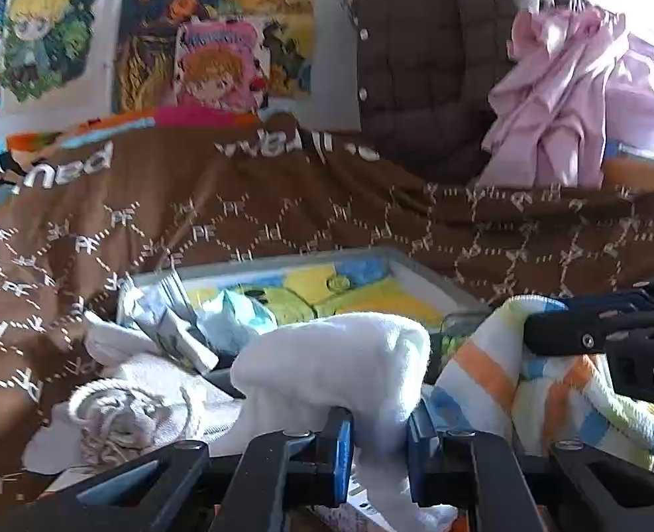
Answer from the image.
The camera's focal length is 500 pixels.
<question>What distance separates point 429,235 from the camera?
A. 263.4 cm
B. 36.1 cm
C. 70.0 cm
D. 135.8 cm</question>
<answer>C</answer>
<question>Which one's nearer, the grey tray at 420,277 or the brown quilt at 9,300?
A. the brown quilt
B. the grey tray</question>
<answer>A</answer>
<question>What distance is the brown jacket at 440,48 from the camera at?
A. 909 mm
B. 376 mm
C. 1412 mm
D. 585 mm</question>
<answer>A</answer>
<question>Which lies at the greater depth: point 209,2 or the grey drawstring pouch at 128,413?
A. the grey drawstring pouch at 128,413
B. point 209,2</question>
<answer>B</answer>
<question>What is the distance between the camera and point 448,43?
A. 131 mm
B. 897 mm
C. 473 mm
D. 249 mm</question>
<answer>B</answer>
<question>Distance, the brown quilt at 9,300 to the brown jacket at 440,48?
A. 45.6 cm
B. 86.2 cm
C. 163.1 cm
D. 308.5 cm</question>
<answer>B</answer>
